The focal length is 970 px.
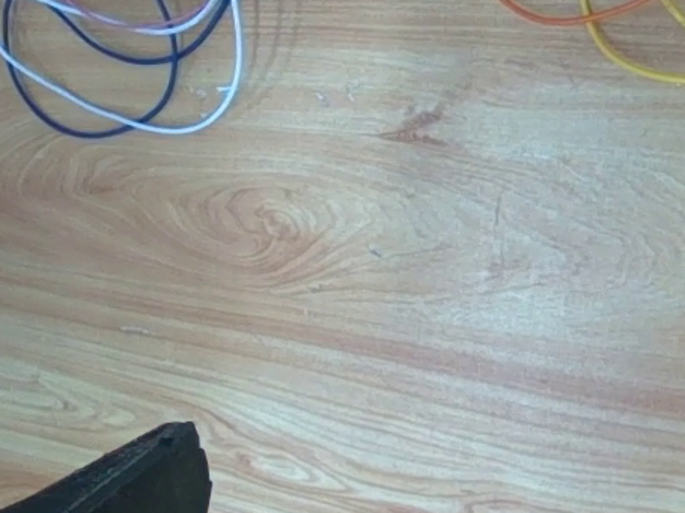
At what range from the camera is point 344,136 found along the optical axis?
1.099 feet

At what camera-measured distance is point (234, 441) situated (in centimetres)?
37.6

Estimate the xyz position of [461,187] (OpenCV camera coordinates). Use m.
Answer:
(0.039, -0.022, 0.317)

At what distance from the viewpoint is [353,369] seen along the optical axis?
346 millimetres

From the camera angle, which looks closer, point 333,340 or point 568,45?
point 568,45

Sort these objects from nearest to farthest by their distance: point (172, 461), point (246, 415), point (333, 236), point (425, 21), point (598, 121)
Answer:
point (172, 461), point (598, 121), point (425, 21), point (333, 236), point (246, 415)

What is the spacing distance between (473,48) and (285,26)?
0.226ft

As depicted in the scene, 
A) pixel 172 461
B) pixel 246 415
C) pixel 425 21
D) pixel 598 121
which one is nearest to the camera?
pixel 172 461

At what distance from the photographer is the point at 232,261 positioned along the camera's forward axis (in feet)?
1.196

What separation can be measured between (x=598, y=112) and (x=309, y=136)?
0.101 metres

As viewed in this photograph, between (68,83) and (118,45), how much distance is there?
0.028 m

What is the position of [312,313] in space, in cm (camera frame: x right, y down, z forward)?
(-1.0, 2.1, 35.1)

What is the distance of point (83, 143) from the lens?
1.282 ft

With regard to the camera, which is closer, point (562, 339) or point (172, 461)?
point (172, 461)

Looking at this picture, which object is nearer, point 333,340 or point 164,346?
point 333,340

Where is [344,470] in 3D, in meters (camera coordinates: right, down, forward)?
(0.001, 0.078, 0.353)

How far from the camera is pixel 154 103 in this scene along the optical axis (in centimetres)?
37.2

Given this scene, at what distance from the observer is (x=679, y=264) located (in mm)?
285

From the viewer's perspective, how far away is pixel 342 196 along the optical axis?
33.9 cm

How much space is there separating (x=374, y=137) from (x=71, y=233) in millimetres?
139

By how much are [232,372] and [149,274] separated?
0.050 meters

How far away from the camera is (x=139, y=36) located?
37.1cm

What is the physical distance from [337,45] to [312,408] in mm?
128
